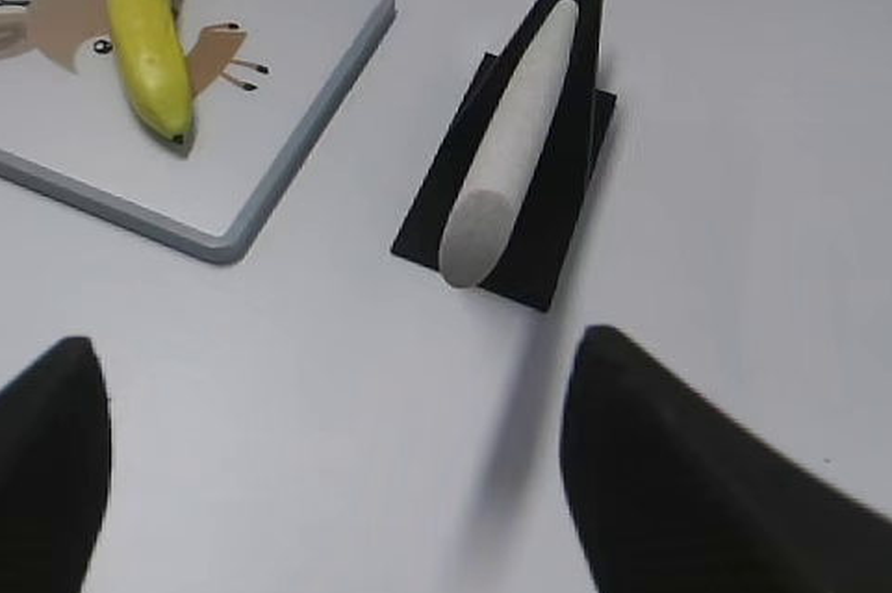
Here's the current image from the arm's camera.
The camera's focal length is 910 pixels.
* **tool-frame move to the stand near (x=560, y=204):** 4.5 inches to the right, then 4.3 inches down, then 12.2 inches forward
